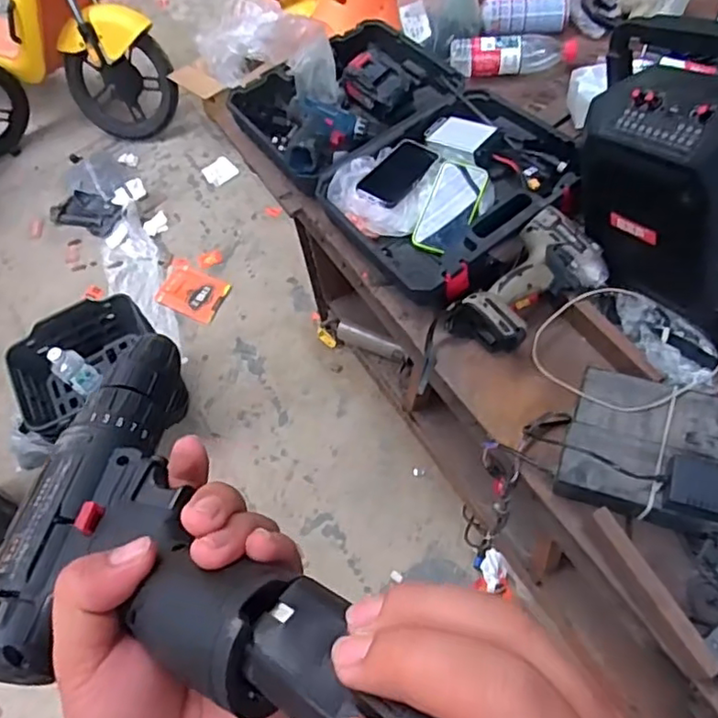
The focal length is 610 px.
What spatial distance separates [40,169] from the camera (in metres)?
2.15

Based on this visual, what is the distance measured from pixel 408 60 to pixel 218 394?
3.224 feet

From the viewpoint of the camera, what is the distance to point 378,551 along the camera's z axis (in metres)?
1.43

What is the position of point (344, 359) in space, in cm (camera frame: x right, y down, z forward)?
(-4.1, 0.0, 167.4)

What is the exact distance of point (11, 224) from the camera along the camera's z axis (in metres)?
2.05

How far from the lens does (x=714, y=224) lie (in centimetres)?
64.1

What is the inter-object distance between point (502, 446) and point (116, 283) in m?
1.48

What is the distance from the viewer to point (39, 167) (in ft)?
7.06

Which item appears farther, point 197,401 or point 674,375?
point 197,401

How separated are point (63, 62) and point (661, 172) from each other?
2094 mm

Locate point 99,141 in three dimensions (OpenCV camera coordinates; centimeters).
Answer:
(-92.1, -77.1, 215.9)

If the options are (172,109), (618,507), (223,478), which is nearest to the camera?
(618,507)

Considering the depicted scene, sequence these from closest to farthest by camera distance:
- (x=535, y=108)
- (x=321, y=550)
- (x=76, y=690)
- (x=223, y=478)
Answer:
1. (x=76, y=690)
2. (x=535, y=108)
3. (x=321, y=550)
4. (x=223, y=478)

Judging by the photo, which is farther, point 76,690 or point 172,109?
point 172,109

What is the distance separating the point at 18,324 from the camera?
1867mm

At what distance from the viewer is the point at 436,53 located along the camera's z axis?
3.736ft

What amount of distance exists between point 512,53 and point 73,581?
1.12 metres

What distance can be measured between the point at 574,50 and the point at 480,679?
46.78 inches

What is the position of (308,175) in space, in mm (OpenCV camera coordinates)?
(-81, -294, 975)

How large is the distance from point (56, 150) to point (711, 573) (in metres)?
2.32

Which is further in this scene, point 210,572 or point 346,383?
point 346,383

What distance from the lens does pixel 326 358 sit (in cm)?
168.8

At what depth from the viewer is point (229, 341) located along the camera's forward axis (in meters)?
1.76
